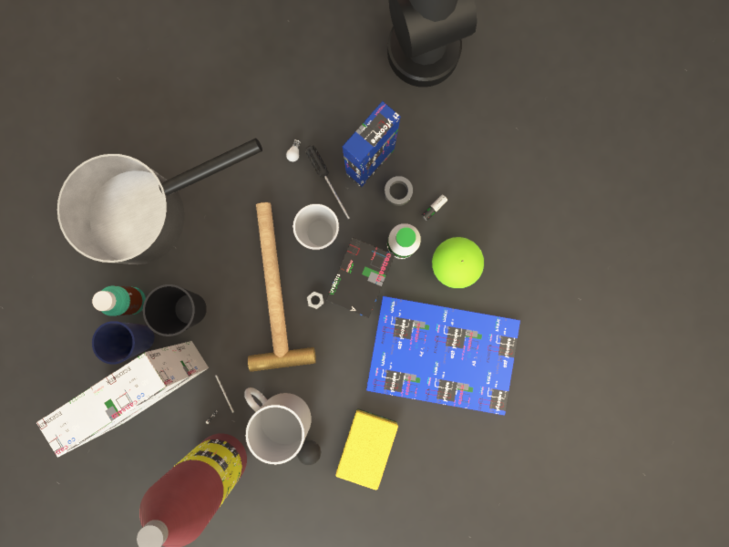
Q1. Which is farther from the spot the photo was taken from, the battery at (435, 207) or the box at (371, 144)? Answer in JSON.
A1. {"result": "battery"}

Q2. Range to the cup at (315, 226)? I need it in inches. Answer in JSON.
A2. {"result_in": 37.7}

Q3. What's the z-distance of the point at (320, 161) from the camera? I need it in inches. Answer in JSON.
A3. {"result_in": 37.3}

